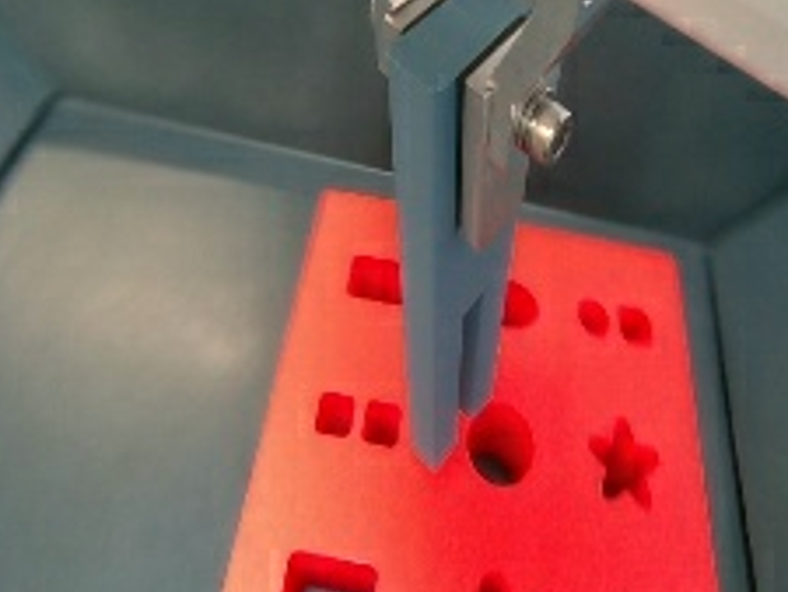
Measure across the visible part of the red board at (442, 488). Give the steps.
Physical span ≈ 22.5 cm
Opposite edges: (262, 459), (707, 533)
Apparent span = √((707 − 262)² + (533 − 459)²) = 451 px
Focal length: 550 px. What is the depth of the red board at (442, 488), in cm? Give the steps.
Depth = focal length × physical span / apparent span = 550 × 22.5 / 451 = 27.4 cm
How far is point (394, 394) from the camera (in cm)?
29.4
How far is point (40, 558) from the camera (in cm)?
29.0
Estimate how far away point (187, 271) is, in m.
0.378
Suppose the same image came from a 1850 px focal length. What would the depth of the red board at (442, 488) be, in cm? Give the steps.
Depth = focal length × physical span / apparent span = 1850 × 22.5 / 451 = 92.3 cm
